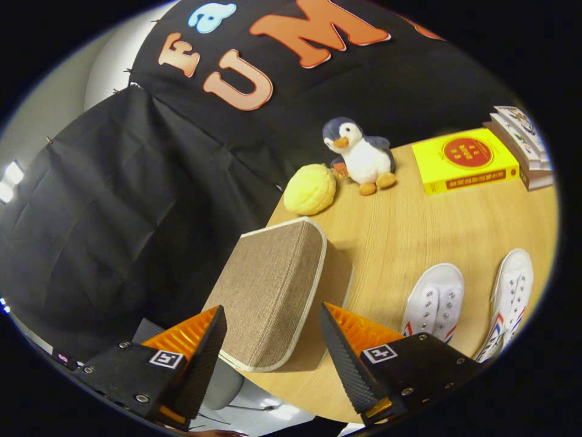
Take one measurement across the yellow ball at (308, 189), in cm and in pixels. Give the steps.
True span ≈ 14.5 cm
Endpoints: (285, 189), (337, 189)
Span in pixels = 337 - 285 = 52 px
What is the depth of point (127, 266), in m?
0.764
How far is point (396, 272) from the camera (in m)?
0.286
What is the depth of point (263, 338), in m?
0.196
